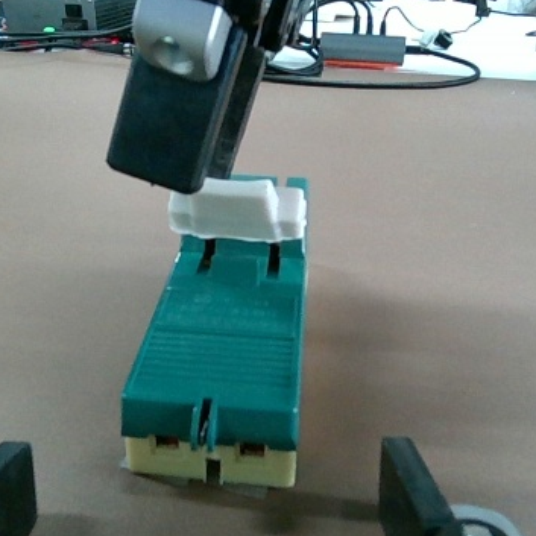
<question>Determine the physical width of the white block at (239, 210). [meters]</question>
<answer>0.019 meters</answer>
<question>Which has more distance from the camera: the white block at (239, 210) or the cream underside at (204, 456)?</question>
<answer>the white block</answer>
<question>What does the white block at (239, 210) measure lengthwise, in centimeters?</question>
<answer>4.3 centimeters</answer>
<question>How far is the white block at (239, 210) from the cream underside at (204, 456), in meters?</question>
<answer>0.071 meters</answer>
